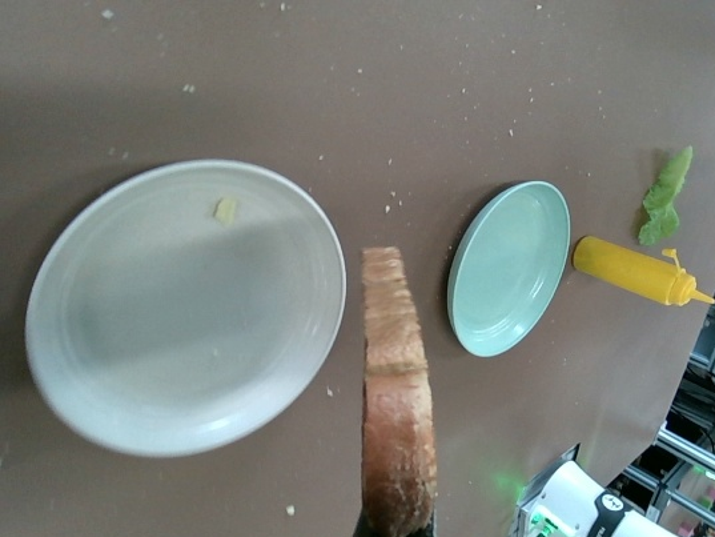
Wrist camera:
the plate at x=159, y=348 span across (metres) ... 0.20
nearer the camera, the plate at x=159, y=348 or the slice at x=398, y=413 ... slice
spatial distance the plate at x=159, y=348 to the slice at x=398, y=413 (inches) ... 11
